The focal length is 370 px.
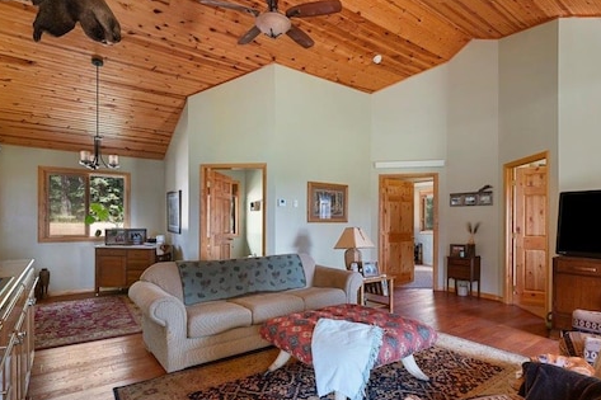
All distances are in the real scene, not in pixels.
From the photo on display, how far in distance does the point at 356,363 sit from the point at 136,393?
1539 millimetres

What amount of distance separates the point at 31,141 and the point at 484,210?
694 cm

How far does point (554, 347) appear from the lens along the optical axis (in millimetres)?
3171

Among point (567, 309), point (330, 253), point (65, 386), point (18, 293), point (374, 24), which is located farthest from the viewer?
point (330, 253)

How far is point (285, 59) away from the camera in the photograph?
5167mm

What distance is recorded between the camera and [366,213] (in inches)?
242

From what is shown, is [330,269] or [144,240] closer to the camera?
[330,269]

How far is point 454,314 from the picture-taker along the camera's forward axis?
433 centimetres

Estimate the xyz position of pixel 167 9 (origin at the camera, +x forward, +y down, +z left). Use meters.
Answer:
(4.08, -1.97, 1.37)

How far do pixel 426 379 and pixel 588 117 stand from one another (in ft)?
11.0

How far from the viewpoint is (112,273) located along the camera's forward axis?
19.3 feet

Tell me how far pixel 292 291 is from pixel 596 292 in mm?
2903

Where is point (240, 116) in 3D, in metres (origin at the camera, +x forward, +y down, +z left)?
(5.36, -1.17, 0.82)

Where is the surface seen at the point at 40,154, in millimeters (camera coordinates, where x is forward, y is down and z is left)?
(6171, -694, 4063)

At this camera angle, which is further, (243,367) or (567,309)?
(567,309)

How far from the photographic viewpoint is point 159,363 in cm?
301

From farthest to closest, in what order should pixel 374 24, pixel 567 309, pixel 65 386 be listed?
pixel 374 24 → pixel 567 309 → pixel 65 386

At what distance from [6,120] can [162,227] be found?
2.63 m

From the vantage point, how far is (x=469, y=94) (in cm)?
548

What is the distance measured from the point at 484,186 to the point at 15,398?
5.47m

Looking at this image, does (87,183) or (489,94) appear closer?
(489,94)

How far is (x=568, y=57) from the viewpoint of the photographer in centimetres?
395

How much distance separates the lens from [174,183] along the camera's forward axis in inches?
247
